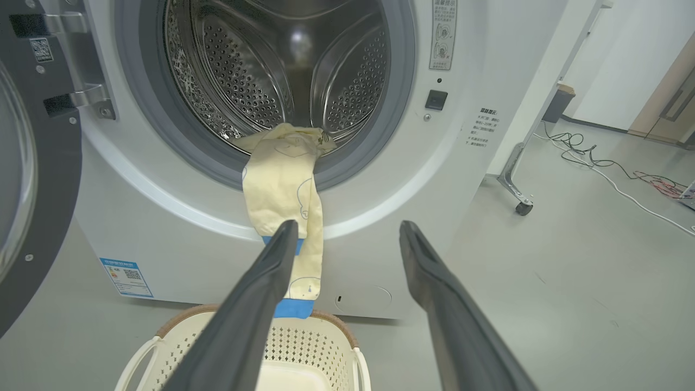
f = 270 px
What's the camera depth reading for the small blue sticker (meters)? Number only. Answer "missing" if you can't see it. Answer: 0.471
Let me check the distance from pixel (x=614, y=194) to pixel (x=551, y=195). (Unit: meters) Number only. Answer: 0.467
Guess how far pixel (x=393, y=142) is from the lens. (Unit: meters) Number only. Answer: 0.351
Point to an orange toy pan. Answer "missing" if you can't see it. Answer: missing
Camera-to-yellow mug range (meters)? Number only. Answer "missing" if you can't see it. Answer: missing
